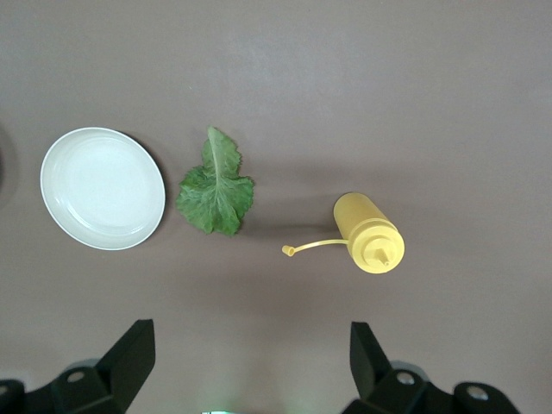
- Does nudging the lettuce leaf on its left side, as the camera sees it, move it farther or closer, relative to the yellow squeeze bottle near (371, 237)?
- Closer.
- Would light from a torch held at the lettuce leaf have to travel left or right across the picture to reach the yellow squeeze bottle near (371, 237)?
- Right.
